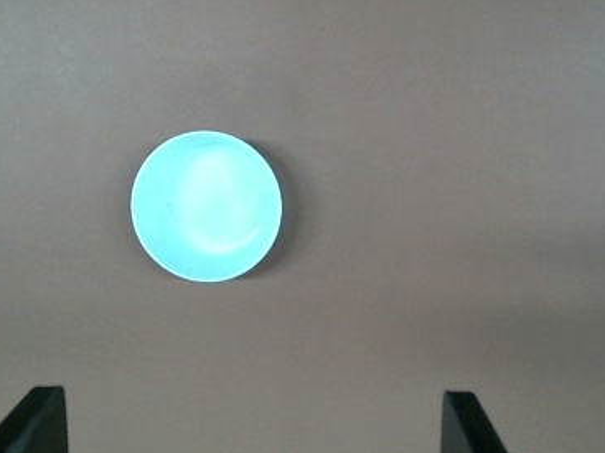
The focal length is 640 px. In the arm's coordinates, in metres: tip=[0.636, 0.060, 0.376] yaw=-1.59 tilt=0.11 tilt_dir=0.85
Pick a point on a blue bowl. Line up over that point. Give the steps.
Blue bowl: pixel (206, 205)
Spot straight below the gripper: (323, 222)
Offset right in the image ≈ -0.097 m
Offset up in the image ≈ 0.015 m
Image right, in the arm's axes = (cos(yaw), sin(yaw)) = (cos(-1.59), sin(-1.59)) = (-0.019, -1.000)
Image up, in the arm's axes = (-sin(yaw), cos(yaw)) = (1.000, -0.019)
Move = offset right × image right + offset up × image up = -0.097 × (-0.019, -1.000) + 0.015 × (1.000, -0.019) = (0.017, 0.097) m
Target = tip + move = (0.636, 0.060) + (0.017, 0.097) = (0.653, 0.157) m
Distance to move = √(0.017² + 0.097²) = 0.098 m
Lined up before moving (within 0.02 m)? 0.098 ≥ 0.02, so no
